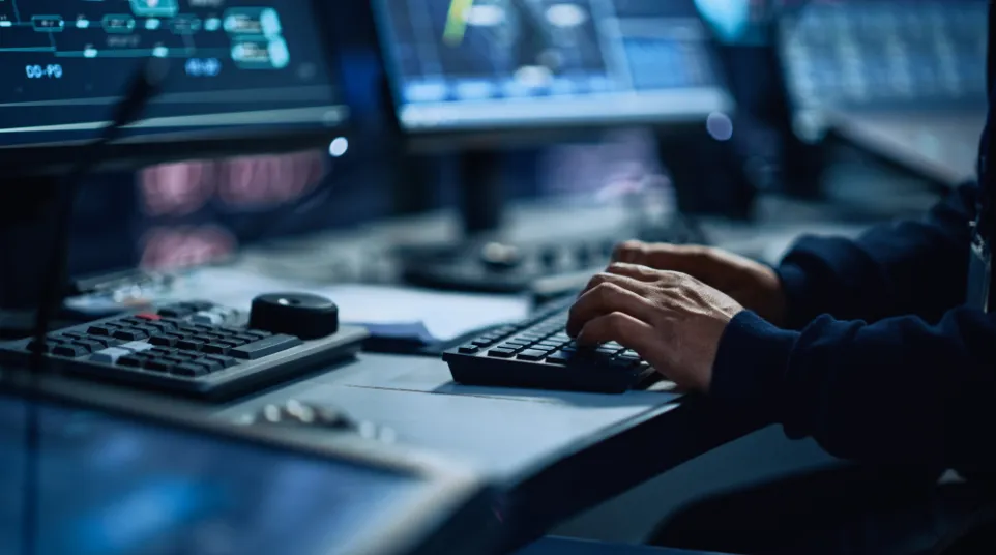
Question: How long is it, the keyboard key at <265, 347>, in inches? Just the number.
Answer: 2.0

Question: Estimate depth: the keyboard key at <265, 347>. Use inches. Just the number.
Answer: 41.7

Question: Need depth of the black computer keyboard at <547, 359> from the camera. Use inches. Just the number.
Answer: 41.8

